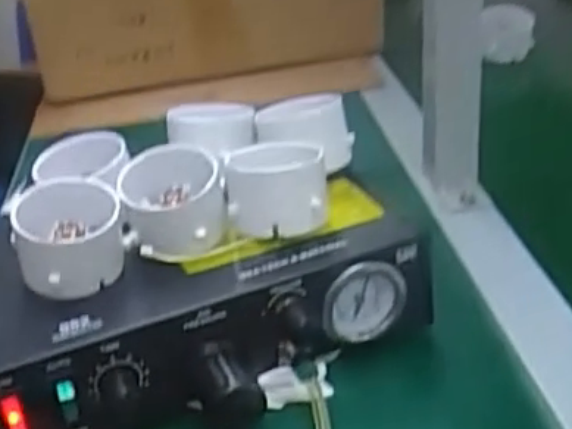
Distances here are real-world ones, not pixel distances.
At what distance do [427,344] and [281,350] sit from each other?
84 millimetres

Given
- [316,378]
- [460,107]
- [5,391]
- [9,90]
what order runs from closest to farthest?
[5,391], [316,378], [460,107], [9,90]

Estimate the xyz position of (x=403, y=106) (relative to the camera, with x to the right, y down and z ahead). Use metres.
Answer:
(0.102, -0.094, 0.749)

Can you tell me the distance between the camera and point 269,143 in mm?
450

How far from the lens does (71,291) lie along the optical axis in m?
0.407

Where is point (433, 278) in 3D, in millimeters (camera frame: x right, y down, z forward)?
(75, 32, 440)

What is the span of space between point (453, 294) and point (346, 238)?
0.215 feet

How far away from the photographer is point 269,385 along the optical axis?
41.8cm

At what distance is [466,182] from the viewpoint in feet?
1.852

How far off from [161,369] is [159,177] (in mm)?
100

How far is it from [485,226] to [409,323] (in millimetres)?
138

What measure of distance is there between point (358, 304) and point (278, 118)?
11.2cm

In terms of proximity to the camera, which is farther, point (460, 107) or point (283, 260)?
point (460, 107)

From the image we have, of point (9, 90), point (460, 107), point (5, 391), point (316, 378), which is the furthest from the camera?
point (9, 90)

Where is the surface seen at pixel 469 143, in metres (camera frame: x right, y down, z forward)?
(0.121, -0.047, 0.568)

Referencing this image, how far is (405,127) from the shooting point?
748mm

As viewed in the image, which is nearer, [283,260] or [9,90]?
[283,260]

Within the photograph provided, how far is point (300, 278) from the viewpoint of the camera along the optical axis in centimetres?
41.2

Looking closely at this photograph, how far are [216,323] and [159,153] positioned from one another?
9.6cm

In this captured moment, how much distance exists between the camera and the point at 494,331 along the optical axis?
0.450m

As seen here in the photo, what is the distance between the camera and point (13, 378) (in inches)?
14.59

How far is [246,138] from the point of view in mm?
454

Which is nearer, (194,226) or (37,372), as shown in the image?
(37,372)
